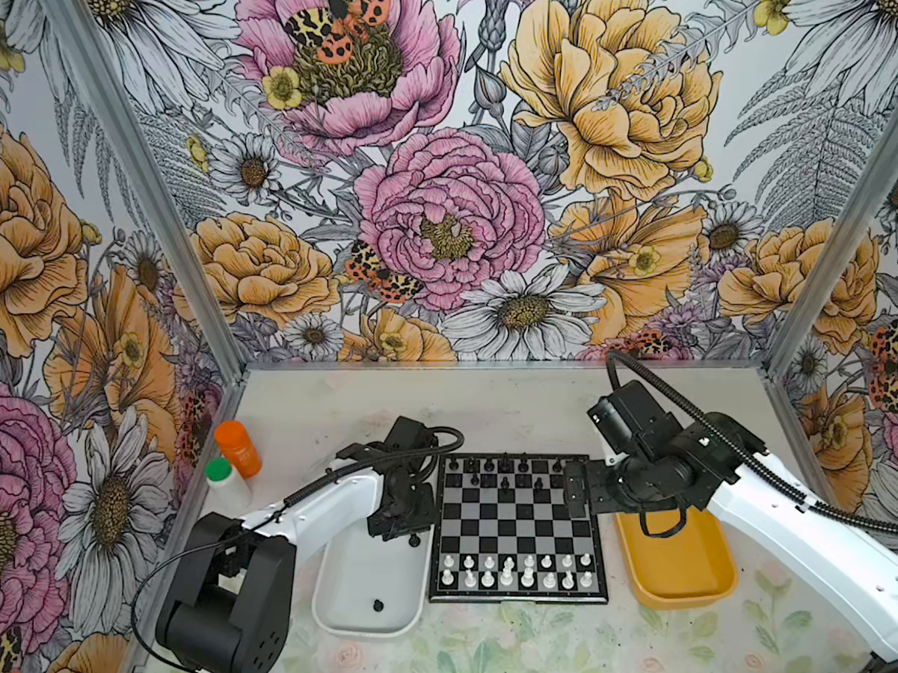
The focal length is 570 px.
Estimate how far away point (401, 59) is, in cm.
84.0
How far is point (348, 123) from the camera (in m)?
0.902
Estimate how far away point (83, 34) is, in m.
0.779
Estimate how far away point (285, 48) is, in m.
0.825
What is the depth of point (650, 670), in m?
0.835
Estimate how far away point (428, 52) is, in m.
0.834
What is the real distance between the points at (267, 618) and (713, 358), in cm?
113.3
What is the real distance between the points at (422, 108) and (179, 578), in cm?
75.8
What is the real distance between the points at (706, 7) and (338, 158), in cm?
59.1
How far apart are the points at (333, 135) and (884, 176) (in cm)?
90.9
